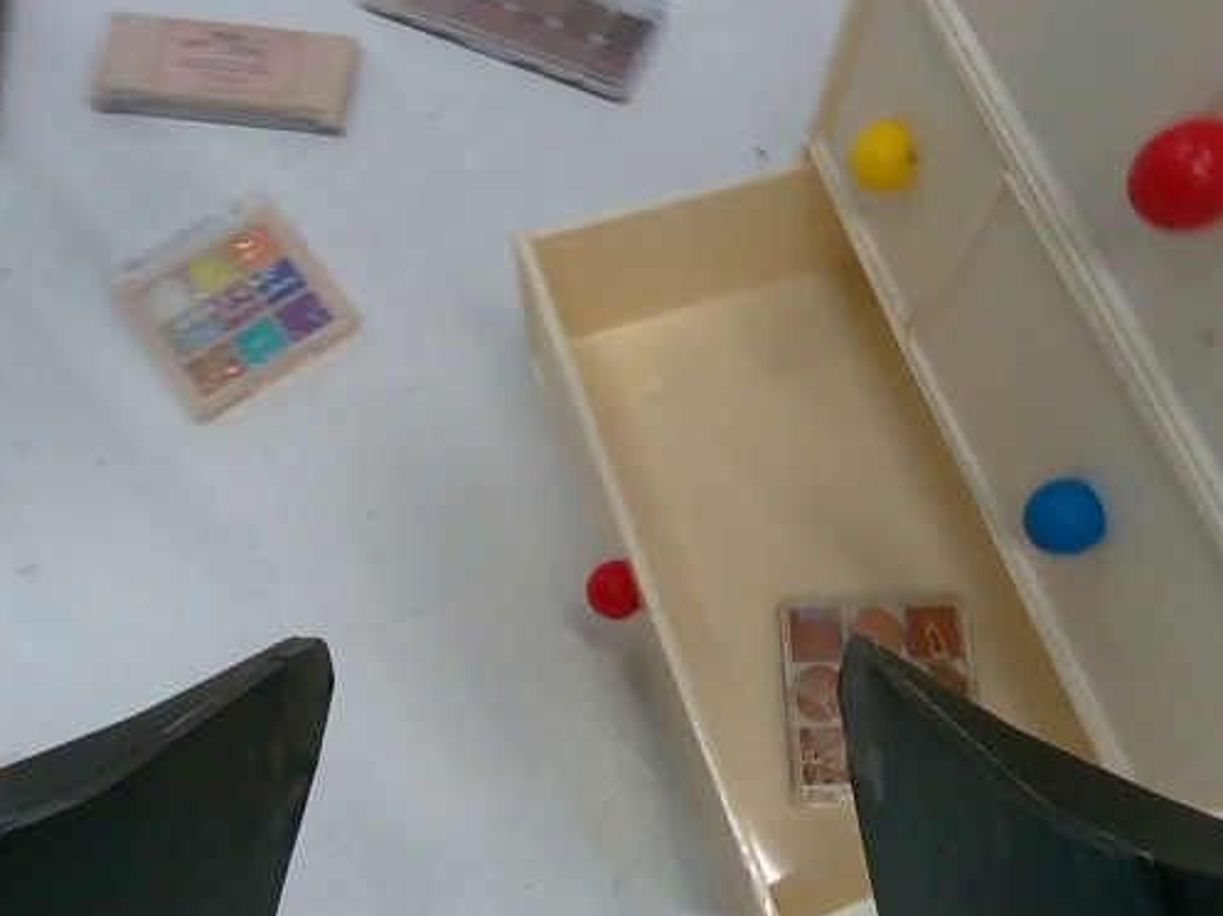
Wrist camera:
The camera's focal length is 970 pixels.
closer one? the pink box / the small brown-toned palette near <818, 695> small brown-toned palette
How long is it, the pink box in inches? 4.2
Find the real distance, not the image one, between the long palette near <515, 16> and the pink box near <225, 70>. (in inches) 5.0
